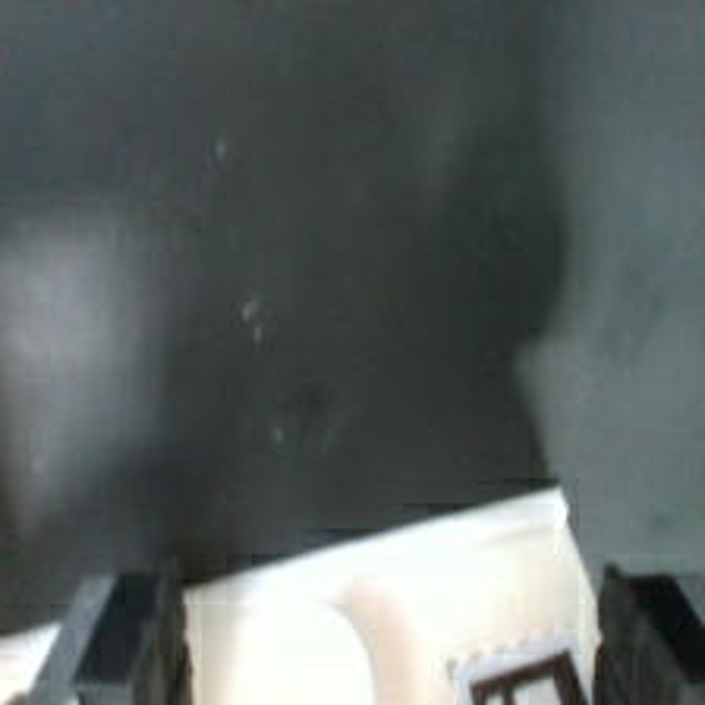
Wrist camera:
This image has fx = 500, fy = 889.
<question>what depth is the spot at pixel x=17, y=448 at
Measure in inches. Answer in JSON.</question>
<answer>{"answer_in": 3.1}</answer>
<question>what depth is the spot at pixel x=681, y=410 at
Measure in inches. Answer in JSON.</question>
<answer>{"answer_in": 4.3}</answer>
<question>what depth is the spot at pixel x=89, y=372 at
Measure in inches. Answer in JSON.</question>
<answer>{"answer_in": 3.0}</answer>
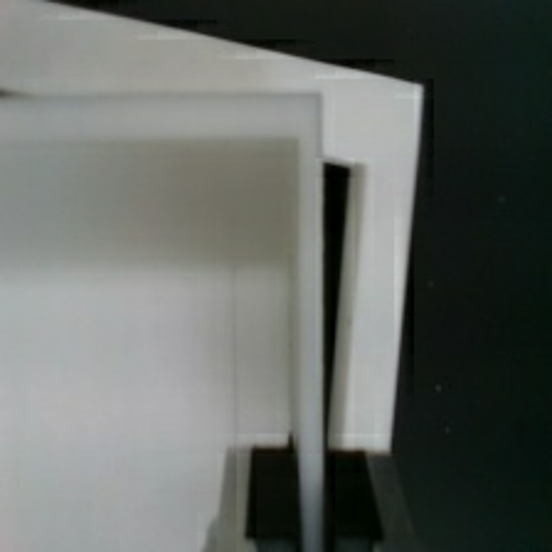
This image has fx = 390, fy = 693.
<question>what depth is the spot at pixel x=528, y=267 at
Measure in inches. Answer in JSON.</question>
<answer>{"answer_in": 7.6}</answer>
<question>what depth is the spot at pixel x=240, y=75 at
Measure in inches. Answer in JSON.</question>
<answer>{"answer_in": 6.0}</answer>
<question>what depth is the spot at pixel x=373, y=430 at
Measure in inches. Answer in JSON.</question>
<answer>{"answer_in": 6.5}</answer>
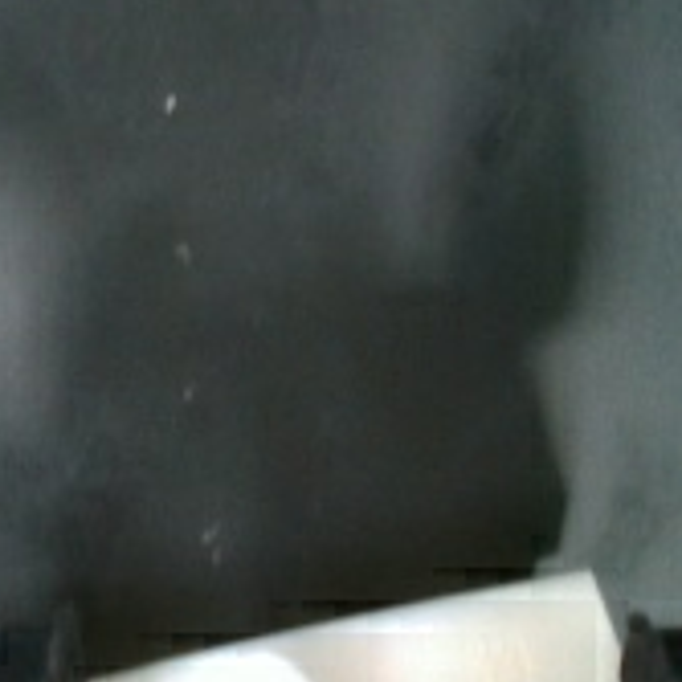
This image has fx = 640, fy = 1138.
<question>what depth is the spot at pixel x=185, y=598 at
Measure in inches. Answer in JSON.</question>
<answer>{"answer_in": 3.7}</answer>
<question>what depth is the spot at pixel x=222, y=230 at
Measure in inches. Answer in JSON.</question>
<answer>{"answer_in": 3.1}</answer>
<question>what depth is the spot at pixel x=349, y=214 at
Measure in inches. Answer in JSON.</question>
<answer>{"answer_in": 3.2}</answer>
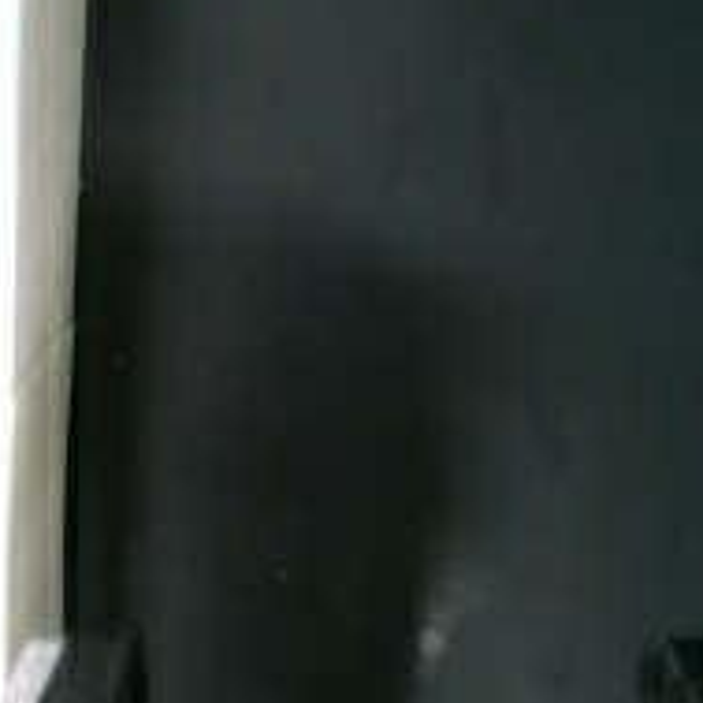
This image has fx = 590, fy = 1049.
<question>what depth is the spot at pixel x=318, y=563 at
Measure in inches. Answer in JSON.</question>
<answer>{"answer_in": 5.9}</answer>
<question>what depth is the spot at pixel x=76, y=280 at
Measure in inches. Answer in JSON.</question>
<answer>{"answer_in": 5.3}</answer>
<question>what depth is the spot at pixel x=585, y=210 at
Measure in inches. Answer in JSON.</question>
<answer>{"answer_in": 5.5}</answer>
